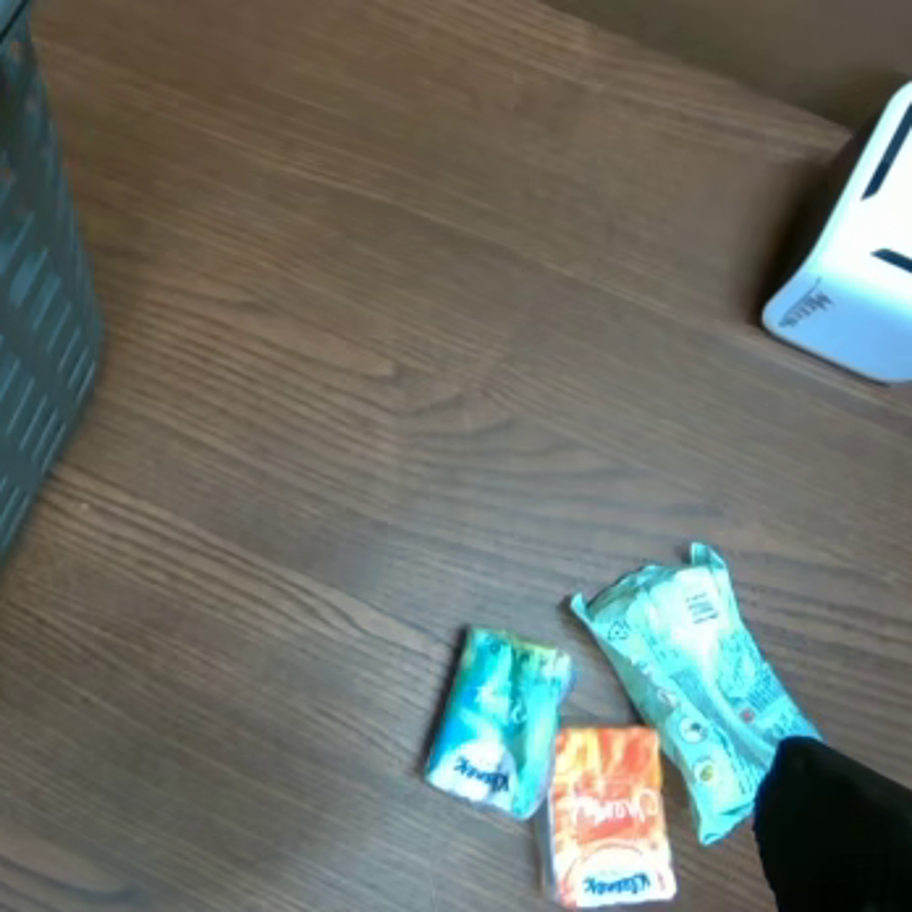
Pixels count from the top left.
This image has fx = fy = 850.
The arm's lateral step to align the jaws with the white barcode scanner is 26 cm to the right.
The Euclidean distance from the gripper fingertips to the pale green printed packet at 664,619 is 35 cm.
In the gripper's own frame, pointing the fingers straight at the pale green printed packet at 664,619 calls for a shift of 15 cm to the right and 17 cm down.
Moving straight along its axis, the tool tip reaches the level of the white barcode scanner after 34 cm.
